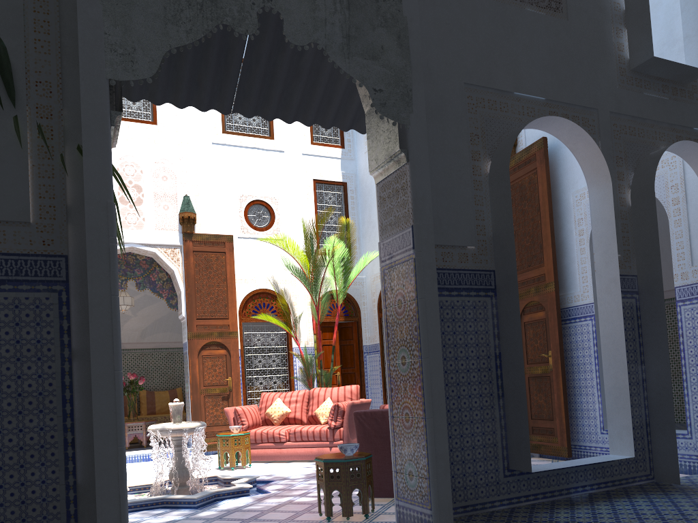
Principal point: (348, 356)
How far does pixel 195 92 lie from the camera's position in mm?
2943

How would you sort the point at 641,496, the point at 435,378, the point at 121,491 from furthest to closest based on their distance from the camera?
the point at 641,496 > the point at 435,378 > the point at 121,491

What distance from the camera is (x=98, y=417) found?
5.83 ft

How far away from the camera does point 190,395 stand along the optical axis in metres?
6.65

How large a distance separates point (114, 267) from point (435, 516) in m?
1.42

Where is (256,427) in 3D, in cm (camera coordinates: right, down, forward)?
(-93, 72, 601)

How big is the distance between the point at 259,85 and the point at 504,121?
4.02 feet

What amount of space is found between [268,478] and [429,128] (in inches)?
119

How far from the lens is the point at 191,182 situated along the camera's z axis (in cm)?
688

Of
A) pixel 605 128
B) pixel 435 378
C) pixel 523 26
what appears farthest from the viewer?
pixel 605 128

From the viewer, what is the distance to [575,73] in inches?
123

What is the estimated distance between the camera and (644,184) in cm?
317

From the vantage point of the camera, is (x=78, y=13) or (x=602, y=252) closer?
(x=78, y=13)

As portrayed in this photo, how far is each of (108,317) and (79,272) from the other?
1.19 ft

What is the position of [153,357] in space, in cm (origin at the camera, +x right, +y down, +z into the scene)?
(-288, 2, 878)

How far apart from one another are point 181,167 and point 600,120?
16.4ft

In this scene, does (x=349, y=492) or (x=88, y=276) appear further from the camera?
(x=349, y=492)

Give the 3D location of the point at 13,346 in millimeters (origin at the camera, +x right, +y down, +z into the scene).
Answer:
(-1092, -29, 1946)

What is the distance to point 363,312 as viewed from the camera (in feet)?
25.3

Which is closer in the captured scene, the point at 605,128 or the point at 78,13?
the point at 78,13

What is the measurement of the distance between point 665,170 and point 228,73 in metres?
2.79

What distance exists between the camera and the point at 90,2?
72.9 inches

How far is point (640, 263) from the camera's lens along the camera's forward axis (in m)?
3.20
